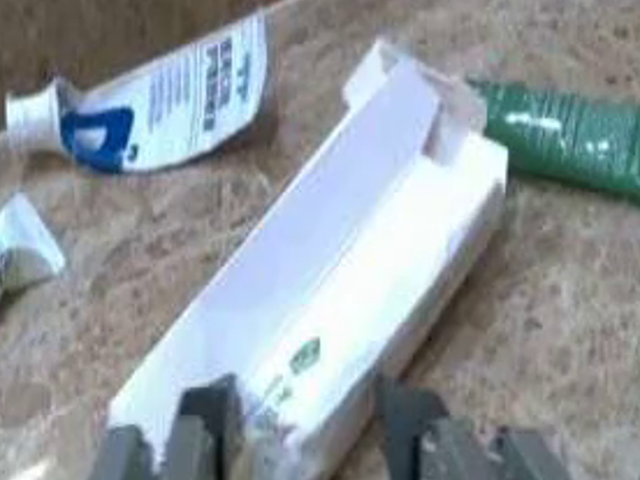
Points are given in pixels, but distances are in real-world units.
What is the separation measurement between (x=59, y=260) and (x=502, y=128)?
19.7 centimetres

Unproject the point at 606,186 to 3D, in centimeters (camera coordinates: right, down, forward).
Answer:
(10.5, -1.5, 28.7)

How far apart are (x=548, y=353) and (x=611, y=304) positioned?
2.7 centimetres

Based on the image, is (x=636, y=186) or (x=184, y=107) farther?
(x=184, y=107)

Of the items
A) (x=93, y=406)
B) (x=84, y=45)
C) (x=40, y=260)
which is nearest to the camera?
(x=93, y=406)

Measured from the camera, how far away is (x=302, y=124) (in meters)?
0.372

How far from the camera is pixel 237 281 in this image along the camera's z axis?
23.3 centimetres

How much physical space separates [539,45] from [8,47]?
0.286 metres

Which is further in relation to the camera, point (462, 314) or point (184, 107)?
point (184, 107)

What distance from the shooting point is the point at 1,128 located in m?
0.428

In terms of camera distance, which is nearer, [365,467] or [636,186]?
[365,467]

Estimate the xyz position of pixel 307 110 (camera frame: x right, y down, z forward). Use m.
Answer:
(-0.007, -0.049, 0.379)

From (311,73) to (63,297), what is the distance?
158mm

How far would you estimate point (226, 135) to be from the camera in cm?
35.6

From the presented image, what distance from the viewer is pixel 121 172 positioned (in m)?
0.376

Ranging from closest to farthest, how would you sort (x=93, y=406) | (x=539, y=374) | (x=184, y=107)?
(x=539, y=374) → (x=93, y=406) → (x=184, y=107)

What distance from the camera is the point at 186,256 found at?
0.322 meters

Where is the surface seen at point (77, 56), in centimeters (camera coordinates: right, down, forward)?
(-14.2, -8.0, 42.9)

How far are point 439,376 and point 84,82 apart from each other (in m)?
0.275

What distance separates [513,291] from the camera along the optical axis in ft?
0.890

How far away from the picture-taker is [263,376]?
0.229 m

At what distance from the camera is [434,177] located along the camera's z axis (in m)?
0.254

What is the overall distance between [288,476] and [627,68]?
0.220 meters
